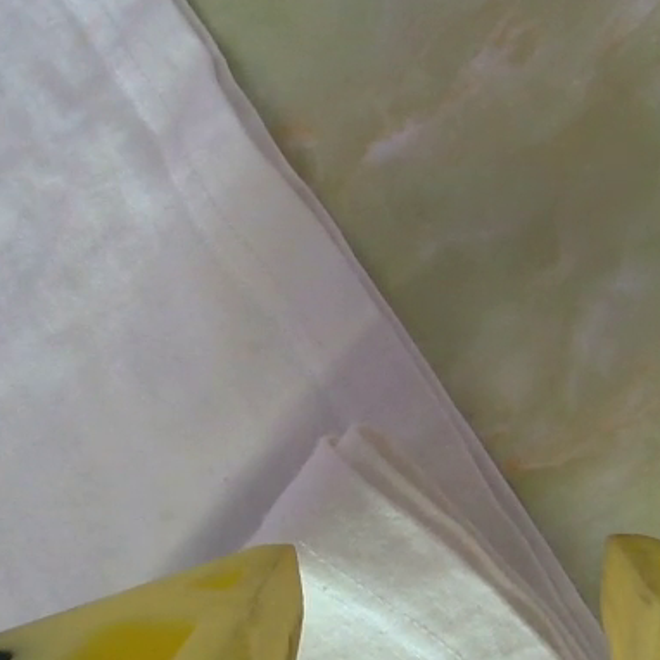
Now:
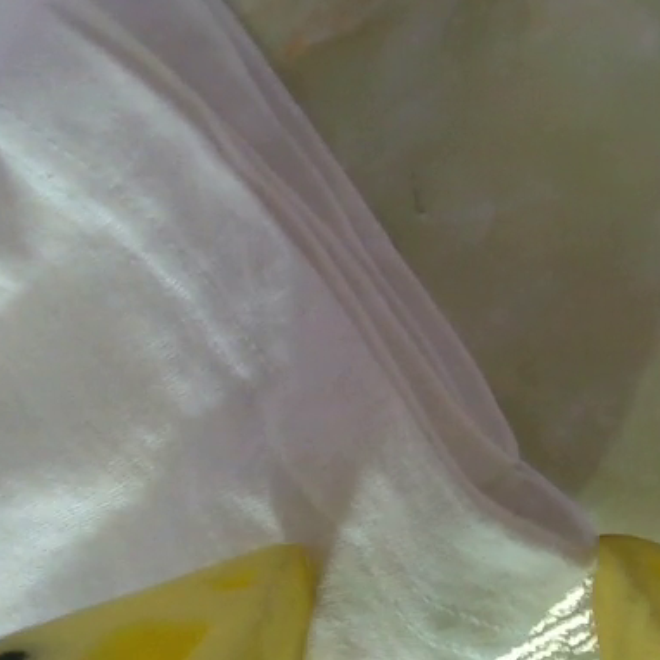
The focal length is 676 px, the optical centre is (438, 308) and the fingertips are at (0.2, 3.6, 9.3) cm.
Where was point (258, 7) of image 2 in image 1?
[487, 437]
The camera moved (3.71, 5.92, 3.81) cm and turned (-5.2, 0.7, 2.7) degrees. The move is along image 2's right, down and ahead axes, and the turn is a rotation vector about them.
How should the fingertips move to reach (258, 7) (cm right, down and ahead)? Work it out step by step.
Same point in image 1: (487, 437)
Lens distortion: small
With the camera's turn undone = (487, 437) rotated by (5.2, -0.7, -2.7) degrees = (483, 372)
Shift in y = 372 − 7 = 365 px
Pixels from centre = 372 − 308 = 64 px
Depth = (focal length × move down − pixels from centre × move ahead) / shift = (676 × 5.92 − 64 × 3.81) / 365 = (4001.92 − 243.84) / 365 = 3758.08 / 365 = 10.3 cm
Right of the camera = (x − centre x) × depth / focal length = (258 − 438) × 10.3 / 676 = -2.7 cm
Down from the camera = (y − centre y) × depth / focal length = (7 − 308) × 10.3 / 676 = -4.6 cm
Offset = (right, down, depth) − fingertips = (-2.7, -4.6, 10.3) − (0.2, 3.6, 9.3) = (-2.9, -8.2, 1.0) cm
Is that point where the fingertips would close? no
